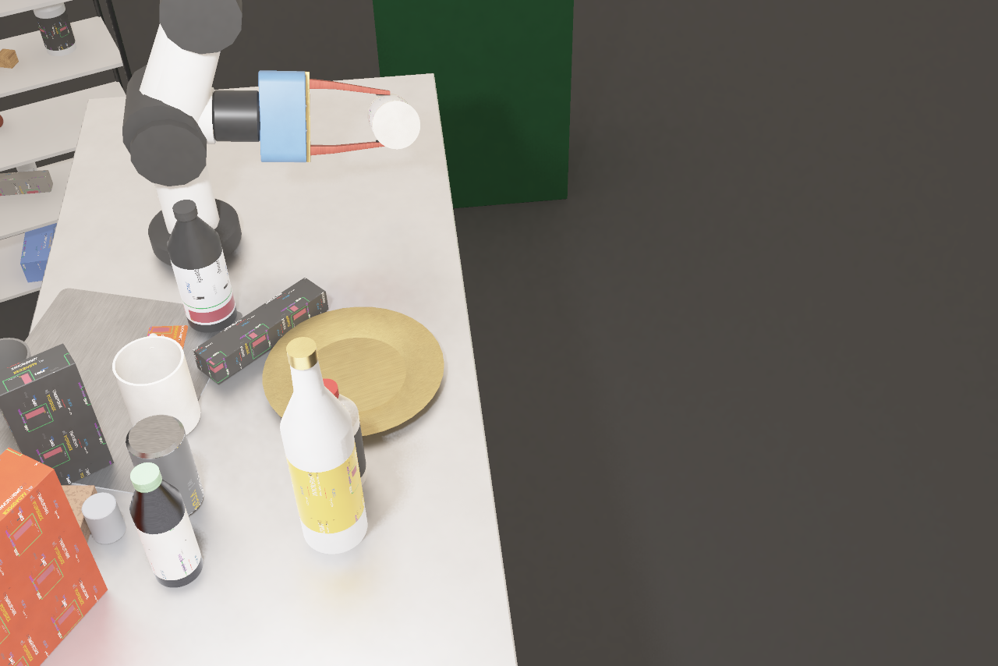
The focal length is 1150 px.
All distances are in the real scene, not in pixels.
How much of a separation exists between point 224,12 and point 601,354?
152.6cm

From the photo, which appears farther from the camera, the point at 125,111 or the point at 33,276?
the point at 33,276

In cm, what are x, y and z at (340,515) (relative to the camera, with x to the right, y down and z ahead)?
(-17.8, 20.5, 129.5)

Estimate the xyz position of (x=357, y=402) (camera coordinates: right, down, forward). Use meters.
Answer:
(-0.184, 0.091, 1.503)

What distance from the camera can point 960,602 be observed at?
89.49 inches

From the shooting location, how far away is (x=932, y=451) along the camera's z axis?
254.9cm

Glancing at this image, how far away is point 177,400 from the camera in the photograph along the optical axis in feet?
4.683

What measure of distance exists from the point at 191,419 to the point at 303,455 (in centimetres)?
31.1

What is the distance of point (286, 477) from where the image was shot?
1421 millimetres

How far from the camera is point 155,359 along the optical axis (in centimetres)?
147.3

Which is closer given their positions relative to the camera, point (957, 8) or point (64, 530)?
point (64, 530)

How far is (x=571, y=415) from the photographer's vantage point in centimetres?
264.0

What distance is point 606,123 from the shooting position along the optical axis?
11.409 feet

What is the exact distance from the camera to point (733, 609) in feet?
7.445

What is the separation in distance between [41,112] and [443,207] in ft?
5.093

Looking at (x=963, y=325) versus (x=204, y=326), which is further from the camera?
(x=963, y=325)

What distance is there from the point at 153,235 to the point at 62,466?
44.0 cm
